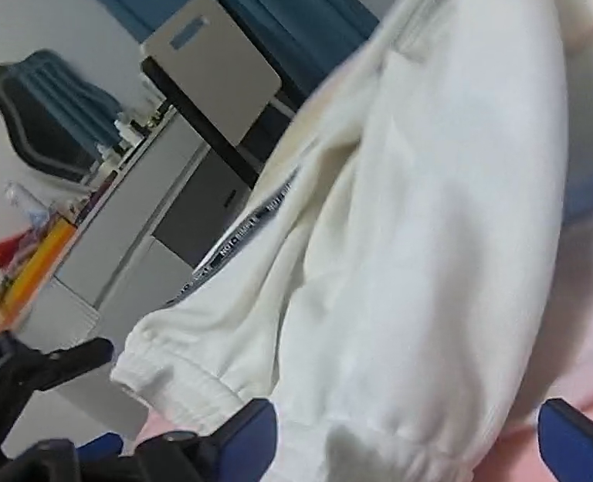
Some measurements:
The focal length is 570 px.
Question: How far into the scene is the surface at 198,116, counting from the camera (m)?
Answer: 1.416 metres

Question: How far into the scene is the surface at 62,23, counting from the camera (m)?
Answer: 1.959 metres

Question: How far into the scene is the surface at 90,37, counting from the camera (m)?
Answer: 2.028 metres

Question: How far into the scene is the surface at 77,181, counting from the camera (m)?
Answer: 1.787 metres

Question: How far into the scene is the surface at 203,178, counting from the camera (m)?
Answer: 2.173 metres

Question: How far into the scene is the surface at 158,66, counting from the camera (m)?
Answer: 1.344 metres

